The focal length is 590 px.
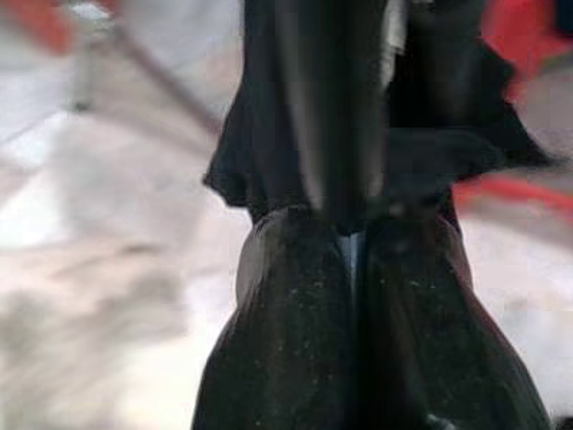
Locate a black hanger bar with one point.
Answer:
(320,40)

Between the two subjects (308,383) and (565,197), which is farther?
(565,197)

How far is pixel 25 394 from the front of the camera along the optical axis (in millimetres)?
872

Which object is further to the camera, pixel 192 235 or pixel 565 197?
pixel 192 235

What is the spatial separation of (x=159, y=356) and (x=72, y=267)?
0.218m

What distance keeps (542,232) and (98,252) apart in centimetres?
70.7

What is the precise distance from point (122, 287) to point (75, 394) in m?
0.169

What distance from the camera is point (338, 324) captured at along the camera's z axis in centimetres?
6.4

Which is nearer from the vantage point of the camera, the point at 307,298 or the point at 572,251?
the point at 307,298

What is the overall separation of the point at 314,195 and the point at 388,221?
11mm

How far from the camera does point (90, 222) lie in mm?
975

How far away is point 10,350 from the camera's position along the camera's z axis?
903mm

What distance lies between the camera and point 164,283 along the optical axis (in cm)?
91.1

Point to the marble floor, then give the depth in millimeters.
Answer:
[27,284], 944 millimeters

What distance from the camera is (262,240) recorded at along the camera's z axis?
0.084 meters

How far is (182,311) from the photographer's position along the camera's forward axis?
0.887 metres

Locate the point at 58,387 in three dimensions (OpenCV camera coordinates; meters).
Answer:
(-0.338, 0.256, 0.869)

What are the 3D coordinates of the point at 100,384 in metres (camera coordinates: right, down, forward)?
(-0.272, 0.249, 0.860)

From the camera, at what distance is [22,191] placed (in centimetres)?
102.5
